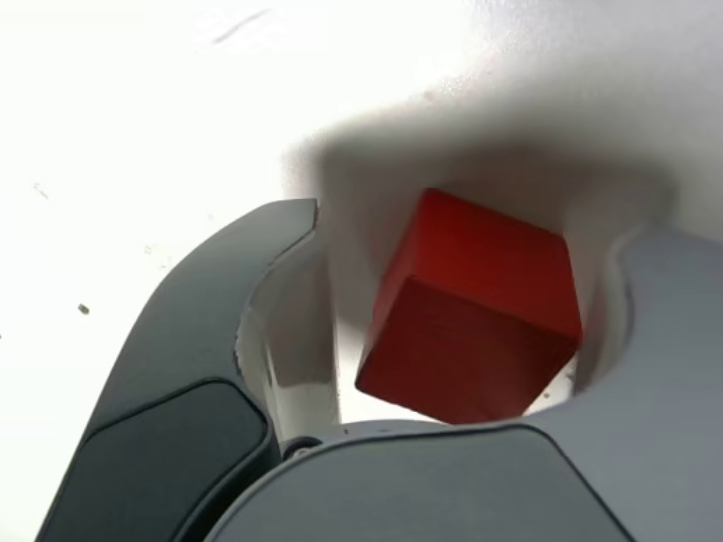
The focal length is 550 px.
* **farther one between the surface at (2, 259) and the surface at (643, 90):** The surface at (2, 259)
* **nearer item, the surface at (240, 17) vs the surface at (21, 502):** The surface at (240, 17)
* **the red cube at (475, 311) distance to camera:** 11.5 cm
* **extra depth of the surface at (464, 154) over the surface at (453, 320):** 2.2 cm
